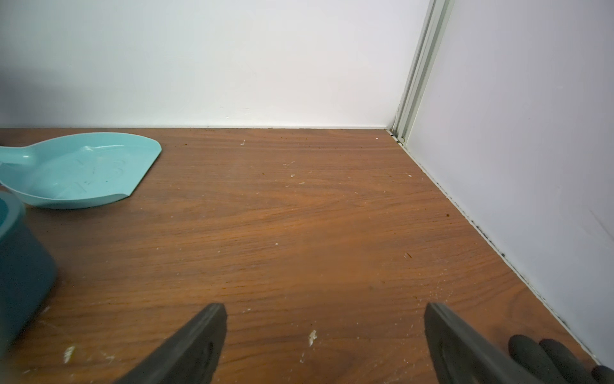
[request] Tell me the gap between the fingertips and the light blue dustpan at [84, 170].
[reply] 38.3 cm.
